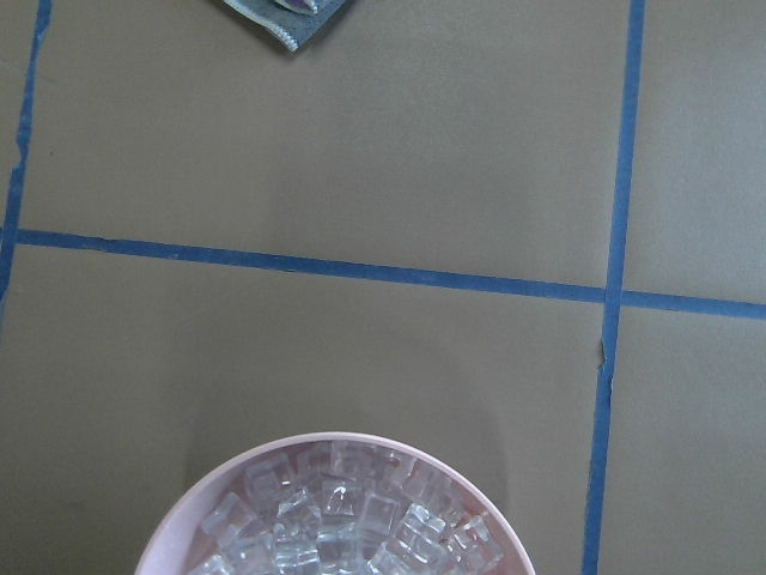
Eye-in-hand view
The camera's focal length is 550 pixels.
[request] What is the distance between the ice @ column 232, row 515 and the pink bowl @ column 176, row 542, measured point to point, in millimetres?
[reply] I get 32 mm.
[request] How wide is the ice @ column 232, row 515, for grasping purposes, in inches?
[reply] Just about 0.9 in.
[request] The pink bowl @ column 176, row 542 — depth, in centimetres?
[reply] 28.5 cm, roughly.
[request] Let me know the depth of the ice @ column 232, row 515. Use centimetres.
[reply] The depth is 30.7 cm.
